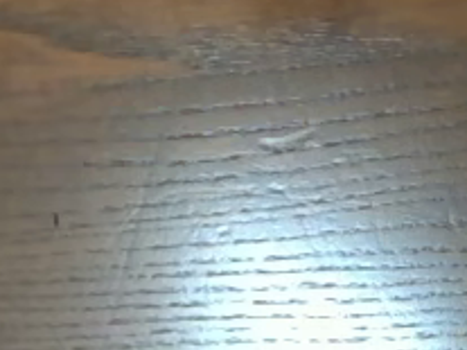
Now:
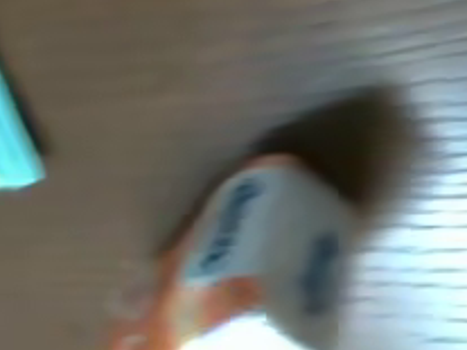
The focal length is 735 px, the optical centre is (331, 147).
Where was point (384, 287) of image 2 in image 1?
out of view
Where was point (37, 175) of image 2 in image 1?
out of view
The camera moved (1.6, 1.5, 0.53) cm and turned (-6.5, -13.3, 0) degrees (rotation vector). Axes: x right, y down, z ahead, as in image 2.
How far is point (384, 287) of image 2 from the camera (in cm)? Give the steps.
Same point in image 1: out of view, so can't triangulate
Depth ≈ 18.5 cm
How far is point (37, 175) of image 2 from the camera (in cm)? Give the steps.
Same point in image 1: out of view, so can't triangulate
Depth ≈ 20.5 cm
